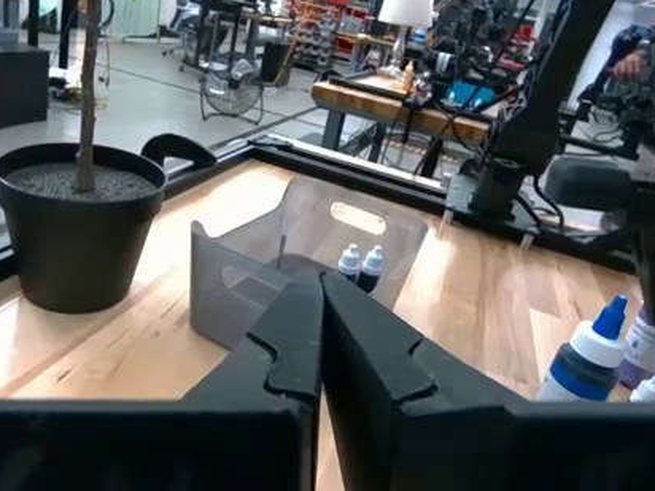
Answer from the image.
(1) hmm, the blue-capped bottle at (581,380)... left of my hand or right?
Solution: Right.
(2) To grab the purple-capped bottle at (654,339), do I steer left or right?
Solution: Right.
(3) Forward distance along the tool axis, fingertips to the blue-capped bottle at (581,380) in metres?
Solution: 0.157 metres.
